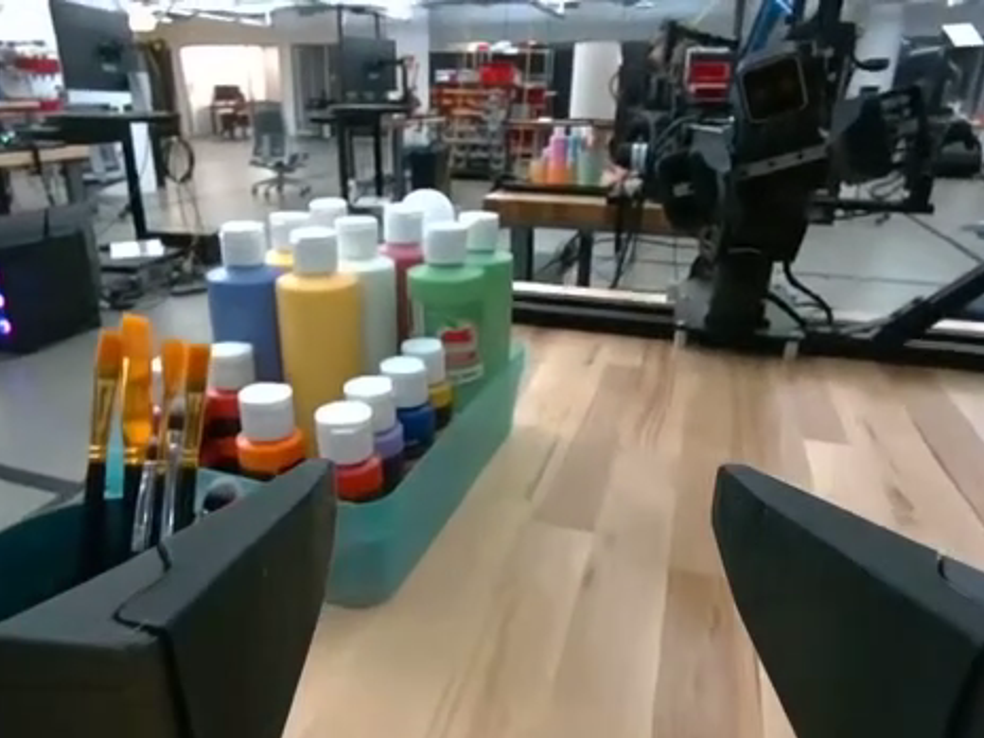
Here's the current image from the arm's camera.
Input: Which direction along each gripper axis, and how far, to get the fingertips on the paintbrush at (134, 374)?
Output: 128 mm left / 23 mm down / 132 mm forward
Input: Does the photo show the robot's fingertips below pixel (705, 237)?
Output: yep
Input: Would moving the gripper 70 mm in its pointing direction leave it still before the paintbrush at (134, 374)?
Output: yep
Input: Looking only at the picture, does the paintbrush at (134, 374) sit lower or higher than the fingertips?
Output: higher
